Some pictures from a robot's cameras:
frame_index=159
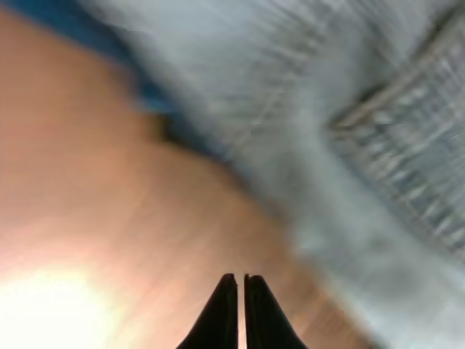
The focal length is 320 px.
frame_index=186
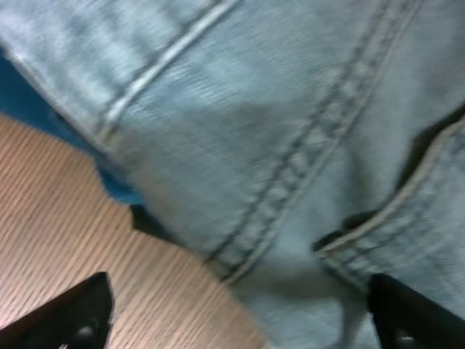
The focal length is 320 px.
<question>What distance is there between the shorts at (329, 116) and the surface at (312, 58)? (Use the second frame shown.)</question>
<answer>1.4 centimeters</answer>
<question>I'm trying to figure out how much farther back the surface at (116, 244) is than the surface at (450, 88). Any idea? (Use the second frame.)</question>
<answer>7.1 centimeters</answer>
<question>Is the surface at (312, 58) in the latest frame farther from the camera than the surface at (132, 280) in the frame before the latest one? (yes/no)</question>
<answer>No</answer>
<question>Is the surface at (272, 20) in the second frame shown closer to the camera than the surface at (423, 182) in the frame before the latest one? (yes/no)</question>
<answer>Yes</answer>
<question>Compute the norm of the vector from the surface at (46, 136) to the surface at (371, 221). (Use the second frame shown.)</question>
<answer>14.5 centimeters</answer>
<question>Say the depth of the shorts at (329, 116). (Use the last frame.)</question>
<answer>7.7 centimeters</answer>
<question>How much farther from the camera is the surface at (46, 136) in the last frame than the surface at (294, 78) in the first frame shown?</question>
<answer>6.4 centimeters</answer>
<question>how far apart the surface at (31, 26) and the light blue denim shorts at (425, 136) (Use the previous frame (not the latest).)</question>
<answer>17.6 centimeters</answer>
